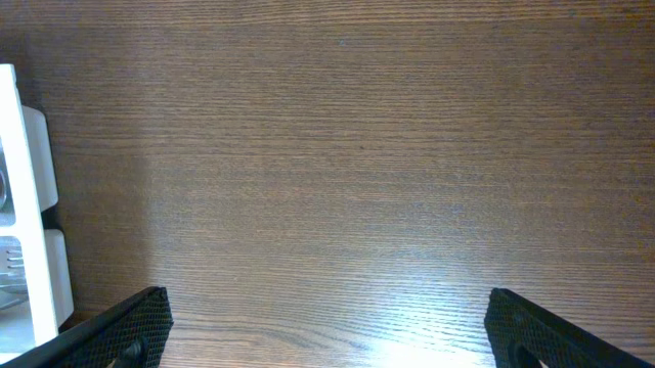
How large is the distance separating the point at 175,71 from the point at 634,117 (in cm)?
36.3

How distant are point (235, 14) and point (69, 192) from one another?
0.212m

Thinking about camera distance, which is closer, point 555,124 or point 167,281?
point 555,124

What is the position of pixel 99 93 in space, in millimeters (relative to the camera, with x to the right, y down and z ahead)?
(-189, -75, 277)

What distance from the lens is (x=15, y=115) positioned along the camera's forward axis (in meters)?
0.228

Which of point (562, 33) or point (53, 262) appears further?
point (53, 262)

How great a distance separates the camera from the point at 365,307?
0.286 m

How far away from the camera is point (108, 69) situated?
10.78 inches

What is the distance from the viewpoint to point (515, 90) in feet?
0.840

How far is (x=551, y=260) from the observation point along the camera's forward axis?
271 mm

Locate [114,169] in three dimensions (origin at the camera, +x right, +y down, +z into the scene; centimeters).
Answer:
(-18.2, -1.2, 28.4)

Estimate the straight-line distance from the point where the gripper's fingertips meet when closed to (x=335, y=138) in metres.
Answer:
0.189

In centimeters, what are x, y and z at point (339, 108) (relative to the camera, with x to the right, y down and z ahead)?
(1.2, -5.9, 26.6)

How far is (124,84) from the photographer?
0.275 m

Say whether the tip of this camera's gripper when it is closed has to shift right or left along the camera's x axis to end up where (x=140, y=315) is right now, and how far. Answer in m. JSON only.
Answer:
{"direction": "left", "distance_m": 0.045}

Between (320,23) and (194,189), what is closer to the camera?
(320,23)

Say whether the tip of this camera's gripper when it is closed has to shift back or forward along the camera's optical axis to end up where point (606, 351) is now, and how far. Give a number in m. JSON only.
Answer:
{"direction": "back", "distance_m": 0.035}

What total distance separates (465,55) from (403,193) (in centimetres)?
11.7

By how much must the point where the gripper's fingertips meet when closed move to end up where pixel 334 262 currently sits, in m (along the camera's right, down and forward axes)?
(0.008, 0.033, 0.188)

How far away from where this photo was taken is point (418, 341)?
0.942 feet

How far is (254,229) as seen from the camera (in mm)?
283

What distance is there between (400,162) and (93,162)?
0.859ft

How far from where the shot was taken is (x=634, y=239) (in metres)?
0.265

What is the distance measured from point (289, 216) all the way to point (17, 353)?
238mm

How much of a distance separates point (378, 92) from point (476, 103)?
0.077m
